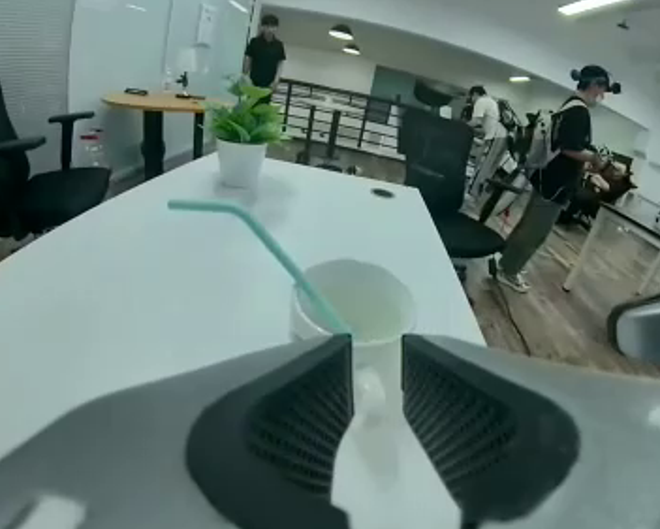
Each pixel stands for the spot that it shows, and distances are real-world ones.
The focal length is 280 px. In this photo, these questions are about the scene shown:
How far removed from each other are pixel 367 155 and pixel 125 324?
4.282 meters

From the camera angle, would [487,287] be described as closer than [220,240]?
No

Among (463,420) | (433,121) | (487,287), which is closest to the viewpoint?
(463,420)

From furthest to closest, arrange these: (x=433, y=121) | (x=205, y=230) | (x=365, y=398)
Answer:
(x=433, y=121), (x=205, y=230), (x=365, y=398)

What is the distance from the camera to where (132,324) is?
0.260m

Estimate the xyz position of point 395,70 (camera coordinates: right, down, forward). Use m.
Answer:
(1.060, -3.256, 3.977)

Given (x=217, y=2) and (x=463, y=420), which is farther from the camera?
(x=217, y=2)

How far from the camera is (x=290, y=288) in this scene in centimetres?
35.0

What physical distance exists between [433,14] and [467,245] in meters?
3.714

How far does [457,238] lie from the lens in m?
1.284

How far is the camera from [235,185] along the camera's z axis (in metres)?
0.558

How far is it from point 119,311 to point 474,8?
4.719 meters

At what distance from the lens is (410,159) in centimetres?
142.3

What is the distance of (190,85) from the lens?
8.442ft

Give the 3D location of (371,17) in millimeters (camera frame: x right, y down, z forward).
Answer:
(478, -3356, 2942)

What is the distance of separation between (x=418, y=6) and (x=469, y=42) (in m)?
0.905

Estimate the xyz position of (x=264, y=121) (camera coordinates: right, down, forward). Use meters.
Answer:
(-0.144, -0.288, 0.537)

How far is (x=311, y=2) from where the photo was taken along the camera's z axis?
115.41 inches

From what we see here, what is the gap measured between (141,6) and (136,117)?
931mm

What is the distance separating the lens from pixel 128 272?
1.029ft

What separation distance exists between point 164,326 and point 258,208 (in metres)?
0.289

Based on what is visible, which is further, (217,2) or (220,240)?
(217,2)

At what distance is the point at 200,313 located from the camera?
29.3cm
